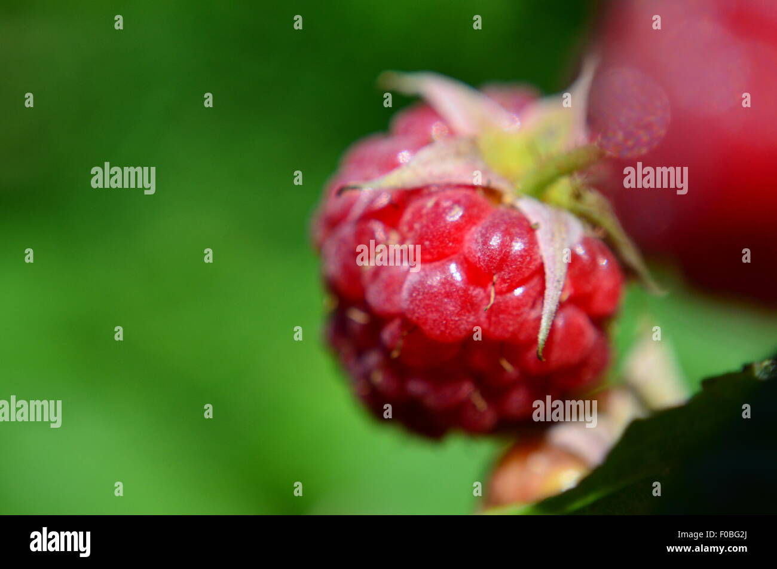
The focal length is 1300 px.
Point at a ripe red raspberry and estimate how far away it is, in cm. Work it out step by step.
Pixel: (453, 295)
Edge pixels: (341, 165), (546, 395)
Span in pixels = √((546 − 341)² + (395 − 165)²) = 308 px
Real span ≈ 1.7 cm
Distance = focal length × real span ÷ span in pixels = 1300 × 1.7 ÷ 308 = 7.2 cm
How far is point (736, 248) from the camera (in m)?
0.086
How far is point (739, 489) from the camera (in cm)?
6.7
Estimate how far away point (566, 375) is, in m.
0.073
